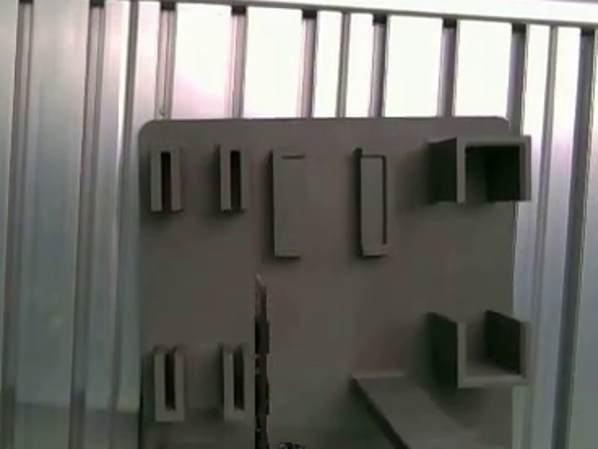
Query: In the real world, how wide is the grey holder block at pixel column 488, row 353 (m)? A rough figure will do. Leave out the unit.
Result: 0.05
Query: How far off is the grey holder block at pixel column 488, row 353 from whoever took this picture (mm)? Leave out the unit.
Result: 355
